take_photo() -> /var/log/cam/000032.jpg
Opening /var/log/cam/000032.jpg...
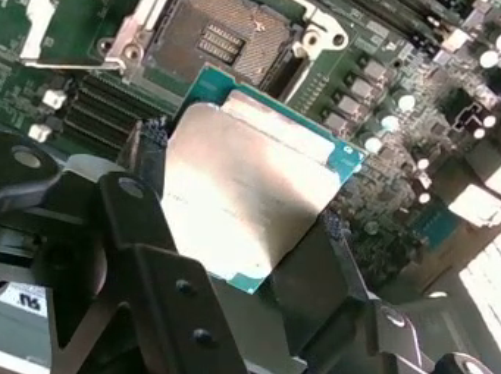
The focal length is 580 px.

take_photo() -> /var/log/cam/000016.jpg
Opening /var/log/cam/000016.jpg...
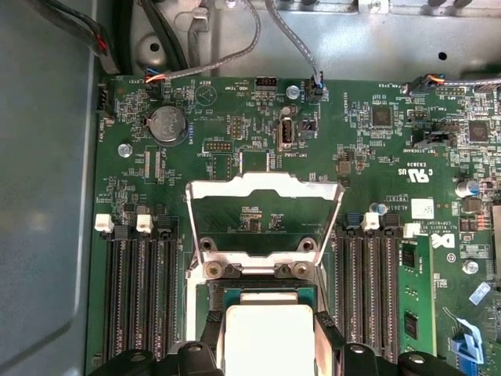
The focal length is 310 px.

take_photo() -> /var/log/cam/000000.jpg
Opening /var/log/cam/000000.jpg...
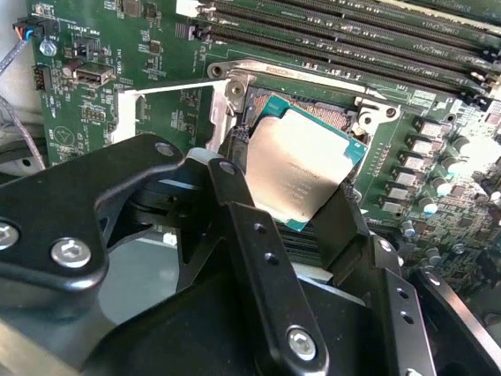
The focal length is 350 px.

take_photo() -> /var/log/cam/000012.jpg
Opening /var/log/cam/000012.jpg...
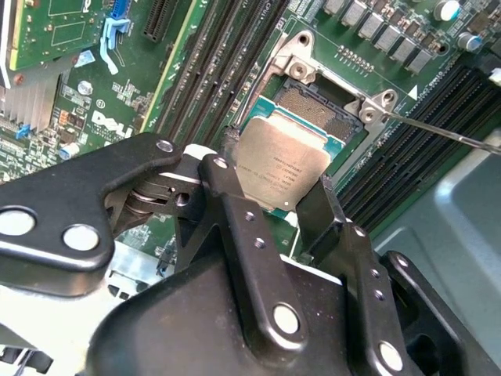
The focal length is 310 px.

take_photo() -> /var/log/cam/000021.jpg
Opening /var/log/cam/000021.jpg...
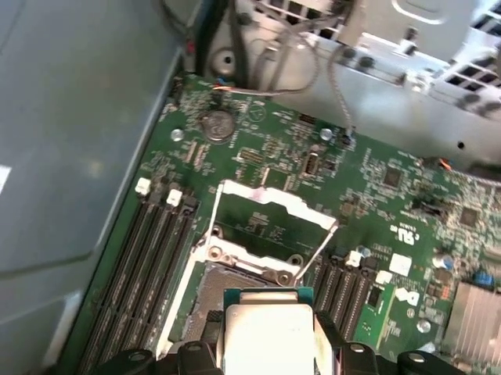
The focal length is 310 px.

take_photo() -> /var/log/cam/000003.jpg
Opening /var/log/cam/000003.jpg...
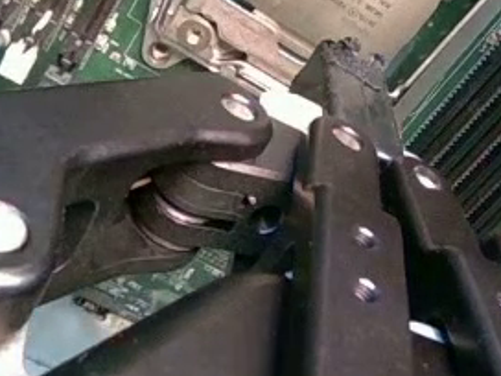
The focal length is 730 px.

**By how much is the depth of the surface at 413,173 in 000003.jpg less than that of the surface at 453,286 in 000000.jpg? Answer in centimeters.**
12.3

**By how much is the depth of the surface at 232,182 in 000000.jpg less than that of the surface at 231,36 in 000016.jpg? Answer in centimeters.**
8.9

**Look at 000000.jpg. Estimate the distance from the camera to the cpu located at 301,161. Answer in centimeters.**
14.2

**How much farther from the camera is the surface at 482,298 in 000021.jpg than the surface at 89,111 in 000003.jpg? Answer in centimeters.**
9.6

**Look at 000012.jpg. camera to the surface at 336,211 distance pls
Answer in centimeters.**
12.9

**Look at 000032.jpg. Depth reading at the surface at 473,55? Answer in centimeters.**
29.3

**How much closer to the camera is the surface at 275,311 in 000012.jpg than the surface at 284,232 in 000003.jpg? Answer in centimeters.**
4.2

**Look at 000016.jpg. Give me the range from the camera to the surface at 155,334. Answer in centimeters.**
16.3

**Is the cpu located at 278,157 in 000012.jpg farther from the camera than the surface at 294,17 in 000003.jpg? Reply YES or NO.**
NO.

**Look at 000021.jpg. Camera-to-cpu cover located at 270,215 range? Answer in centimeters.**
20.3

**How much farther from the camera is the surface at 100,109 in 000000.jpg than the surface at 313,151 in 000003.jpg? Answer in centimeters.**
8.7

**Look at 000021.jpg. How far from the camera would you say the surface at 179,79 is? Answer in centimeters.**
20.1

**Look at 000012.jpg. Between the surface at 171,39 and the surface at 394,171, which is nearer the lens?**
surface at 171,39

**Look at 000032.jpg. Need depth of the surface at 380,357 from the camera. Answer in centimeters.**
10.5

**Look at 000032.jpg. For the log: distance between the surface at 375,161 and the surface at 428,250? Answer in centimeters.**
6.3

